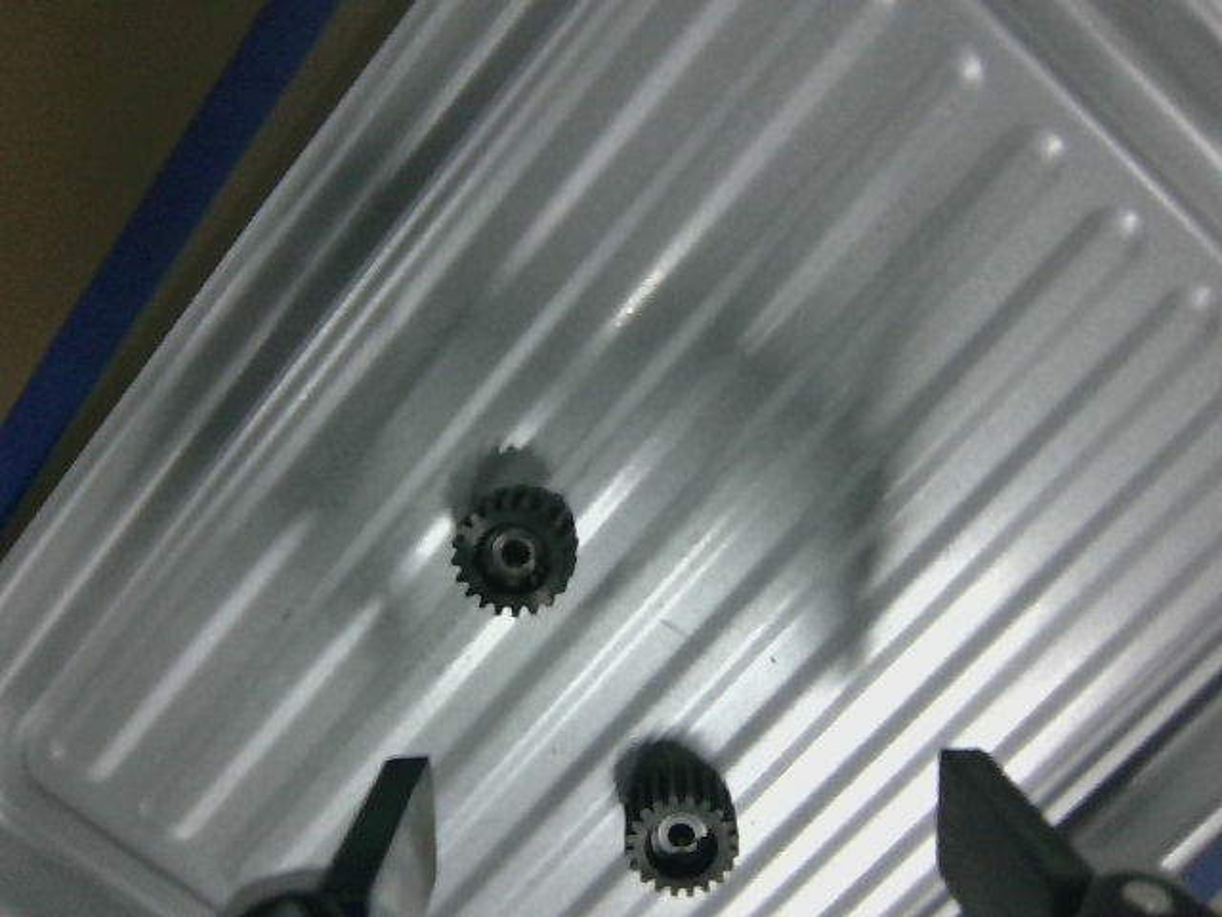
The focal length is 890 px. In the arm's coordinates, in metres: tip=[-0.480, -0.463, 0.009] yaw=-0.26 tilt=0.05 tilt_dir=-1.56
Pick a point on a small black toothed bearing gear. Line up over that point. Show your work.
Small black toothed bearing gear: at (516, 543)
Going straight down, the gripper lands at: (677, 761)
Offset right in the image ≈ -0.027 m
Offset up in the image ≈ 0.044 m
Image right, in the arm's axes = (cos(yaw), sin(yaw)) = (cos(-0.26), sin(-0.26)) = (0.966, -0.257)
Image up, in the arm's axes = (-sin(yaw), cos(yaw)) = (0.257, 0.966)
Move = offset right * image right + offset up * image up = -0.027 * (0.966, -0.257) + 0.044 * (0.257, 0.966) = (-0.015, 0.049) m
New position = tip + move = (-0.480, -0.463) + (-0.015, 0.049) = (-0.495, -0.414) m
Distance to move = sqrt((-0.015)^2 + 0.049^2) = 0.051 m
Already lined up (within 0.02 m)? 0.051 >= 0.02, so no
